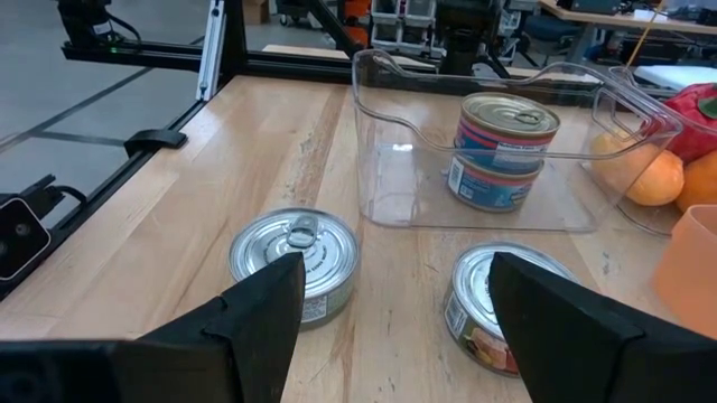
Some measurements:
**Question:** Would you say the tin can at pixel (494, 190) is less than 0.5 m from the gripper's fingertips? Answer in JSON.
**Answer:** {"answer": true}

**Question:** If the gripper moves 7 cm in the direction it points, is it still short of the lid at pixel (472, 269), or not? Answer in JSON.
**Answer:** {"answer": true}

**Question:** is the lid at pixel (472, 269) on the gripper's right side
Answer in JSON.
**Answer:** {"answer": true}

